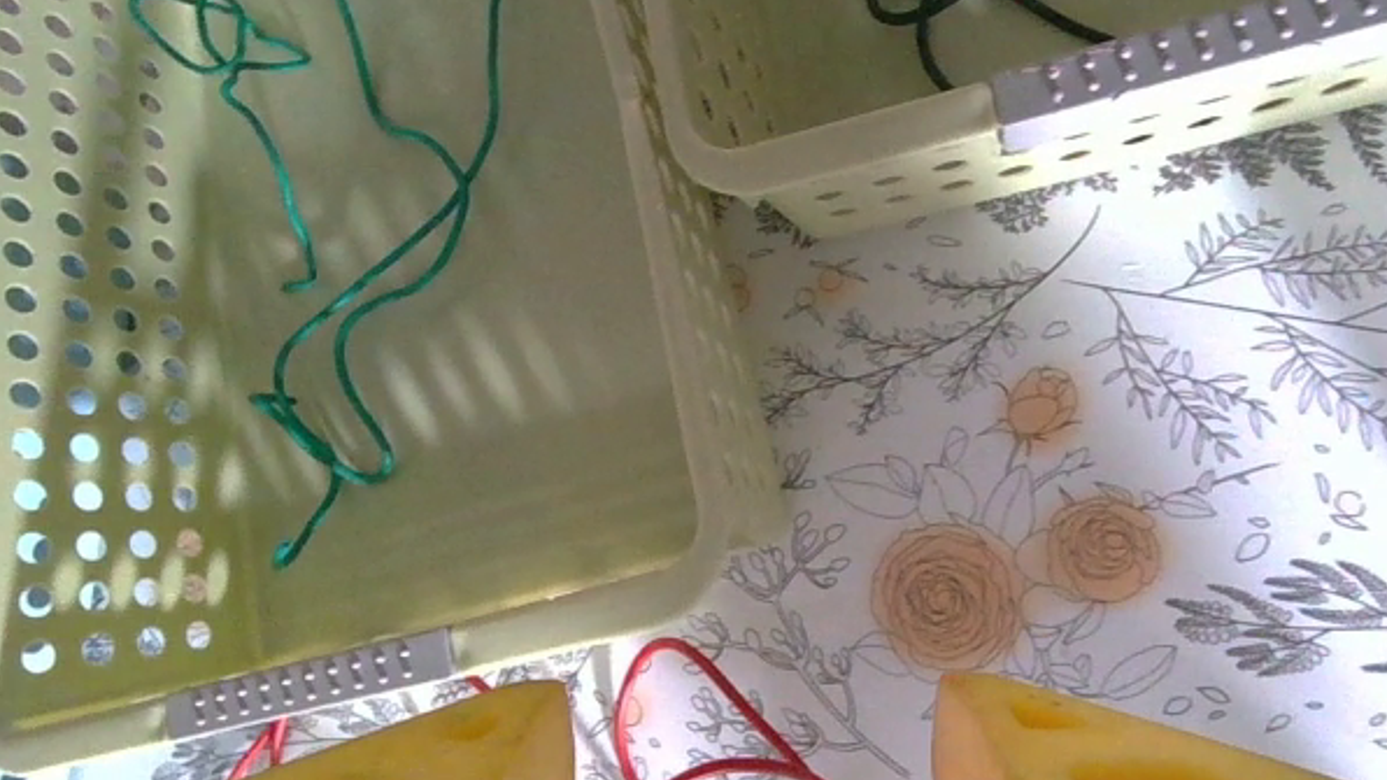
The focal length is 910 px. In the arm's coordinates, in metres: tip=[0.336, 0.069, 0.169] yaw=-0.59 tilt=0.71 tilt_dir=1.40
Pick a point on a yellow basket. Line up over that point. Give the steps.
Yellow basket: pixel (1155, 52)
Spot straight below the gripper: (945, 622)
Error right in the image ≈ 0.054 m
Error up in the image ≈ 0.103 m
Image right, in the arm's axes = (cos(yaw), sin(yaw)) = (cos(-0.59), sin(-0.59)) = (0.831, -0.556)
Image up, in the arm's axes = (-sin(yaw), cos(yaw)) = (0.556, 0.831)
Move = error right × image right + error up × image up = 0.054 × (0.831, -0.556) + 0.103 × (0.556, 0.831) = (0.102, 0.056) m
Goal = tip + move = (0.336, 0.069) + (0.102, 0.056) = (0.438, 0.125) m
Length of the move = √(0.102² + 0.056²) = 0.116 m
Already lined up (within 0.02 m)? 0.116 ≥ 0.02, so no
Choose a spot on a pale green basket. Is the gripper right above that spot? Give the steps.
Pale green basket: pixel (692, 403)
Spot straight below the gripper: (945, 622)
Error right in the image ≈ -0.037 m
Error up in the image ≈ 0.048 m
Image right, in the arm's axes = (cos(yaw), sin(yaw)) = (cos(-0.59), sin(-0.59)) = (0.831, -0.556)
Image up, in the arm's axes = (-sin(yaw), cos(yaw)) = (0.556, 0.831)
Move = error right × image right + error up × image up = -0.037 × (0.831, -0.556) + 0.048 × (0.556, 0.831) = (-0.004, 0.060) m
Goal = tip + move = (0.336, 0.069) + (-0.004, 0.060) = (0.332, 0.129) m
Length of the move = √((-0.004)² + 0.060²) = 0.060 m
Lined up (within 0.02 m)? 0.060 ≥ 0.02, so no
